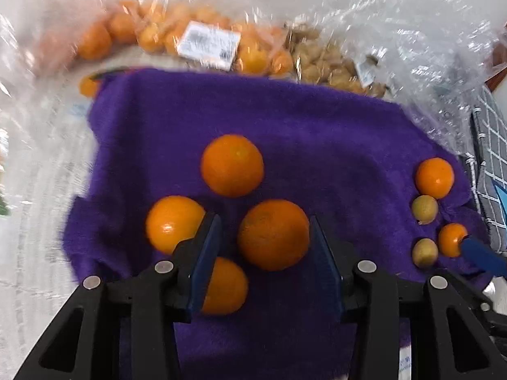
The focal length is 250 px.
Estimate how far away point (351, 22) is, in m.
0.244
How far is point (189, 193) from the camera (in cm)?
15.9
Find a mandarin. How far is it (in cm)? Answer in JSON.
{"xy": [273, 234], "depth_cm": 13.2}
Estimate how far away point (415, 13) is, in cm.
21.2
